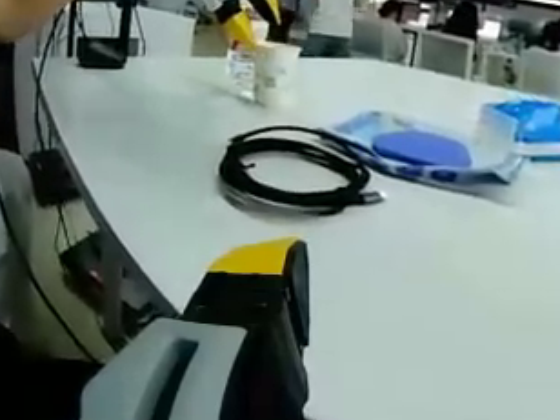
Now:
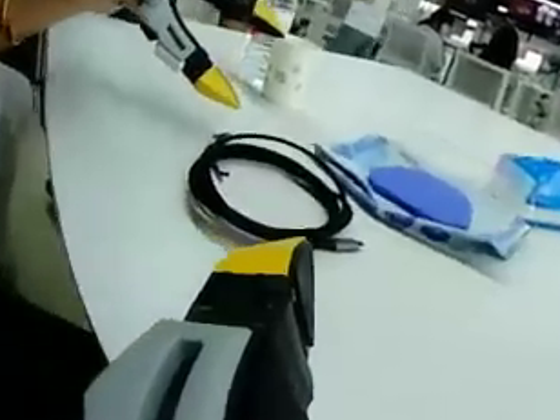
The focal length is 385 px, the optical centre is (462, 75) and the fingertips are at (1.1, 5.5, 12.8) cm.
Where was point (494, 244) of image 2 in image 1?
[496, 172]
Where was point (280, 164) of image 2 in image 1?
[294, 149]
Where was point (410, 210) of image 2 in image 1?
[415, 162]
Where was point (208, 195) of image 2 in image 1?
[241, 182]
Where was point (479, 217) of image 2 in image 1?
[477, 157]
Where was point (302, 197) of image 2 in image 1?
[321, 170]
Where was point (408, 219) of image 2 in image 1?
[417, 169]
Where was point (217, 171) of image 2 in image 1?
[242, 165]
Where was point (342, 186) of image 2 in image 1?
[353, 155]
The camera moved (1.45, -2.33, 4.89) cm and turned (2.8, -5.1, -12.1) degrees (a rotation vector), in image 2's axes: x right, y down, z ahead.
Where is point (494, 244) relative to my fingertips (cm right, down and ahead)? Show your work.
Same point in image 1: (496, 172)
Lens distortion: too large to triangulate
Depth by eye ≈ 29.7 cm
Right of the camera ≈ 2.7 cm
Down from the camera ≈ 14.0 cm
From the fingertips = (right, down, depth) − fingertips = (2.7, 14.0, 29.7) − (1.1, 5.5, 12.8) = (1.6, 8.5, 16.9) cm
Between the fingers? no
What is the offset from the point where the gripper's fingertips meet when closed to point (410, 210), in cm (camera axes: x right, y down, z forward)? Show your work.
Same point in image 1: (415, 162)
Lens distortion: too large to triangulate
Depth by eye ≈ 33.1 cm
Right of the camera ≈ -4.7 cm
Down from the camera ≈ 12.2 cm
From the fingertips = (right, down, depth) − fingertips = (-4.7, 12.2, 33.1) − (1.1, 5.5, 12.8) = (-5.8, 6.7, 20.3) cm
Between the fingers? no
